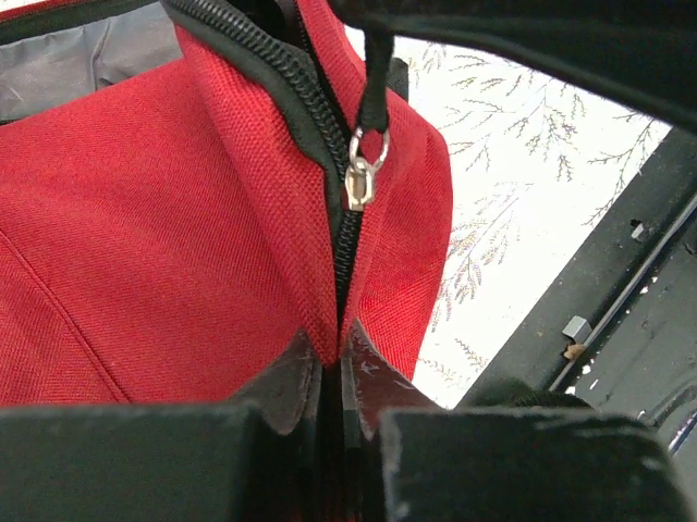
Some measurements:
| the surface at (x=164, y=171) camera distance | 210 millimetres |
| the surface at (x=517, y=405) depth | 255 millimetres |
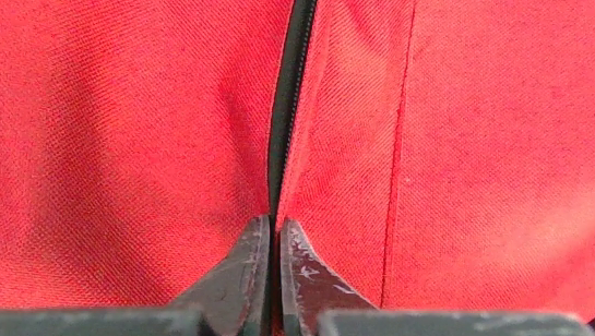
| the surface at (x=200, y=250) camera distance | 150 millimetres |
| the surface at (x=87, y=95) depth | 144 millimetres |
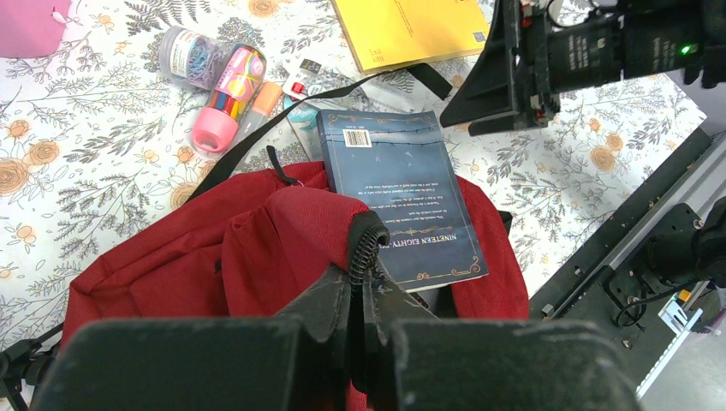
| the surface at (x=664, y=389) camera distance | 445 millimetres |
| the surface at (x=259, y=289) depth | 311 millimetres |
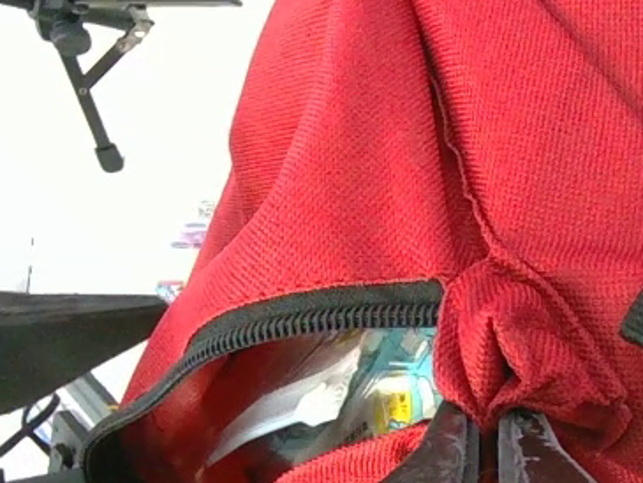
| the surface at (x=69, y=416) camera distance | 673 millimetres |
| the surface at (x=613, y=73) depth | 170 millimetres |
